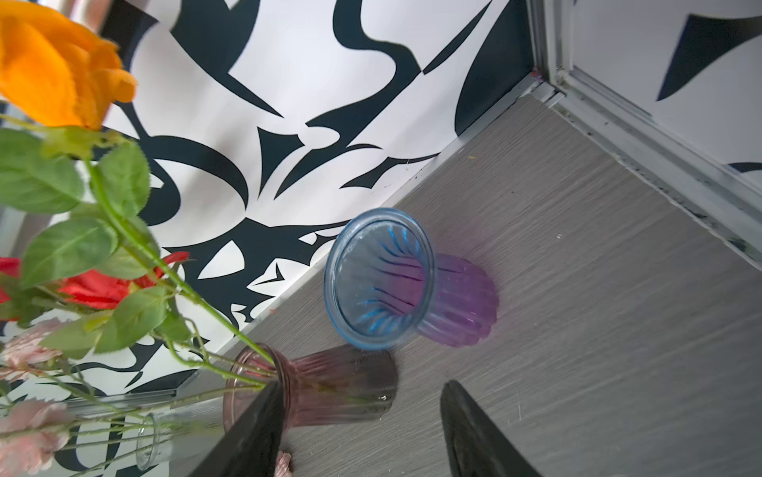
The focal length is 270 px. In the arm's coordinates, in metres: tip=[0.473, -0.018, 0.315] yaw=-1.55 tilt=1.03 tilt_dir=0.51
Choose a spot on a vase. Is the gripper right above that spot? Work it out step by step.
Vase: at (342, 400)
Spot straight below the gripper: (520, 366)
Offset right in the picture ≈ -0.180 m
Offset up in the picture ≈ -0.032 m
Picture right, in the arm's axes = (cos(yaw), sin(yaw)) = (cos(-1.55), sin(-1.55)) = (0.021, -1.000)
Picture up, in the arm's axes = (-sin(yaw), cos(yaw)) = (1.000, 0.021)
Move = offset right × picture right + offset up × picture up = -0.180 × (0.021, -1.000) + (-0.032) × (1.000, 0.021) = (-0.036, 0.179) m
Goal = tip + move = (0.473, -0.018) + (-0.036, 0.179) = (0.437, 0.161) m
Length of the move = √((-0.036)² + 0.179²) = 0.183 m
Lined up (within 0.02 m)? 0.183 ≥ 0.02, so no
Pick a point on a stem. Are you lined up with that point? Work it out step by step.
Stem: at (120, 224)
Spot straight below the gripper: (520, 366)
Offset right in the picture ≈ -0.168 m
Offset up in the picture ≈ 0.093 m
Picture right, in the arm's axes = (cos(yaw), sin(yaw)) = (cos(-1.55), sin(-1.55)) = (0.021, -1.000)
Picture up, in the arm's axes = (-sin(yaw), cos(yaw)) = (1.000, 0.021)
Move = offset right × picture right + offset up × picture up = -0.168 × (0.021, -1.000) + 0.093 × (1.000, 0.021) = (0.089, 0.170) m
Goal = tip + move = (0.473, -0.018) + (0.089, 0.170) = (0.562, 0.152) m
Length of the move = √(0.089² + 0.170²) = 0.192 m
Lined up (within 0.02 m)? 0.192 ≥ 0.02, so no
